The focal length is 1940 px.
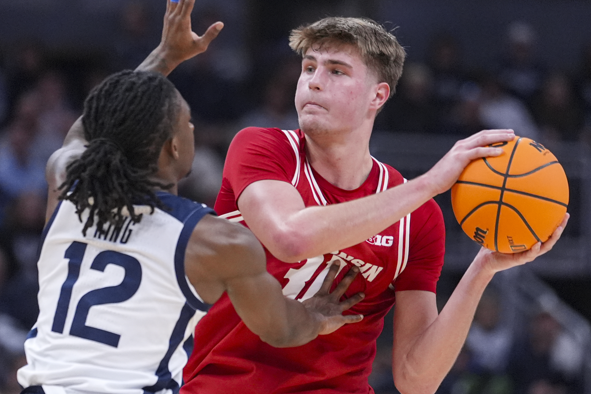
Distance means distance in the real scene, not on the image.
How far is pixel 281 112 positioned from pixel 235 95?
102cm

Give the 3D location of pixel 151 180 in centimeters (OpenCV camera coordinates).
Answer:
(-50, -6, 674)

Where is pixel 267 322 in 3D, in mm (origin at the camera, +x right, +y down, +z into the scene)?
(-99, 443, 6811)

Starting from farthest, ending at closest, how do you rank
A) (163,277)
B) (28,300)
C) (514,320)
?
(514,320) → (28,300) → (163,277)

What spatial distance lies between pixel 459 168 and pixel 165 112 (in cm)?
121

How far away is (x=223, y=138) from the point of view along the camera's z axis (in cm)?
2345

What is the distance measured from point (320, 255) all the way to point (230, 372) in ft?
2.33

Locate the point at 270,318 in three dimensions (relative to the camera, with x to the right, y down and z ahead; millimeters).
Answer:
(-87, 428, 6799)

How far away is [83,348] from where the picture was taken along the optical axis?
640 centimetres

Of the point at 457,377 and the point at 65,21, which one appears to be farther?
the point at 65,21

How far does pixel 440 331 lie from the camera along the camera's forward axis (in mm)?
8118

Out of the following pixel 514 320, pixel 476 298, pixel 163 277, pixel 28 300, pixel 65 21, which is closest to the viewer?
pixel 163 277

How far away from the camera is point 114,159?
21.5 feet

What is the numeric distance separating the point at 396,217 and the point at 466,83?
1938cm

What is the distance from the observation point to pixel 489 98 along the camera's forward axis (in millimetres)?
25199

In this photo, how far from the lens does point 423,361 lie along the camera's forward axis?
8250mm

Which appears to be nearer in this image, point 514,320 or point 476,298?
point 476,298

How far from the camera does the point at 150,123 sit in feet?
22.0

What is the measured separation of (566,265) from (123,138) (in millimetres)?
17182

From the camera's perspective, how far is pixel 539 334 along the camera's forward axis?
21098 mm

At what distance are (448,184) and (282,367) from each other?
45.4 inches

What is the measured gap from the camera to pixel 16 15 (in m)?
27.0

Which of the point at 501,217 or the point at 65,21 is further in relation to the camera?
the point at 65,21
